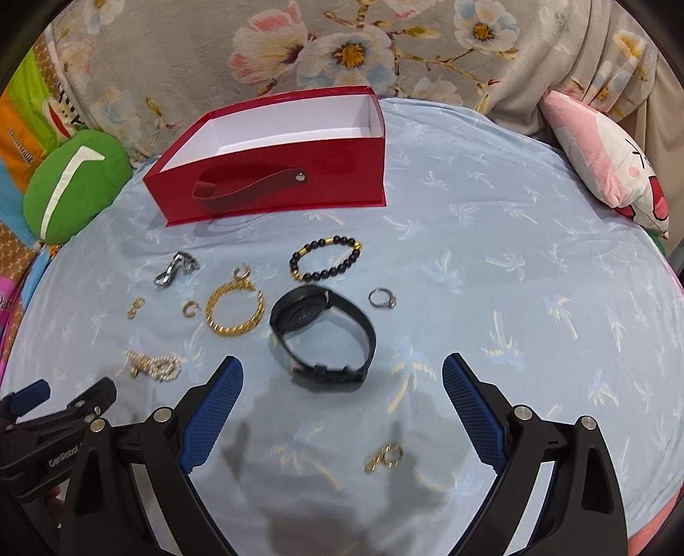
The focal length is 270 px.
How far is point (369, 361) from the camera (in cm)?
17.4
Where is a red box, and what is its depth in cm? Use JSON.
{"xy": [300, 149], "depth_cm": 25.3}
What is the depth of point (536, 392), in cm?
15.8
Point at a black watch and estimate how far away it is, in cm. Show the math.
Location: (305, 303)
Edges: (306, 376), (337, 294)
Apparent size = √((337 - 306)² + (376 - 294)²) = 88 px
Actual size ≈ 6.4 cm
Distance from the camera = focal length · actual size / apparent size = 270 · 6.4 / 88 = 19.6 cm
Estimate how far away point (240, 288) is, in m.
0.245
